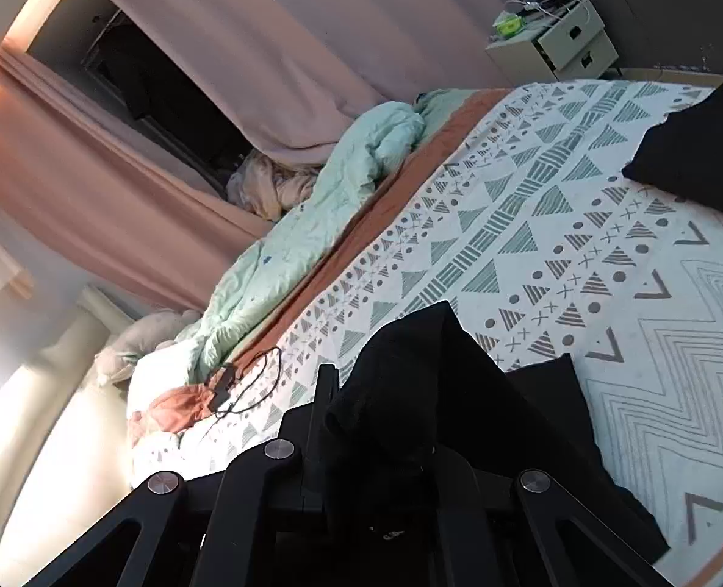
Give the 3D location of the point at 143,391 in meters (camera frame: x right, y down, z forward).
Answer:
(-0.814, 0.377, 1.212)

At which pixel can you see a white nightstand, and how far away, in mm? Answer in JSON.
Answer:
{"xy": [560, 37], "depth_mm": 1034}

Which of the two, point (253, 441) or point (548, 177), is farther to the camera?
point (253, 441)

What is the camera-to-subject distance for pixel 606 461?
0.821 ft

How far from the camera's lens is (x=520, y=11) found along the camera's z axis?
3.798ft

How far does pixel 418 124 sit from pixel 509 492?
1276 millimetres

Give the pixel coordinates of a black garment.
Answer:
[535, 409]

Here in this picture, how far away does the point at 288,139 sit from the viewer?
148.5cm

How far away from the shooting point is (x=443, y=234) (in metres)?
0.701

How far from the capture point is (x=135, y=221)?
153.7cm

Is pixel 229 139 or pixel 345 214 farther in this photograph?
pixel 229 139

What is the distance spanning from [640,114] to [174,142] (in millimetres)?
1926

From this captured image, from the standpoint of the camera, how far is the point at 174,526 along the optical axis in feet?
0.182

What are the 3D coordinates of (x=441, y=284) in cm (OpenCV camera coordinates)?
(13.3, -1.5, 61.7)

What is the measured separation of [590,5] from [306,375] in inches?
66.25

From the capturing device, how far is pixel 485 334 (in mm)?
471

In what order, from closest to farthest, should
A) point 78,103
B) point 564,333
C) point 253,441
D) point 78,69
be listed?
point 564,333 < point 253,441 < point 78,103 < point 78,69

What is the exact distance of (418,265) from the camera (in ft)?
2.335

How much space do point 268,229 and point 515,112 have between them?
1215 millimetres
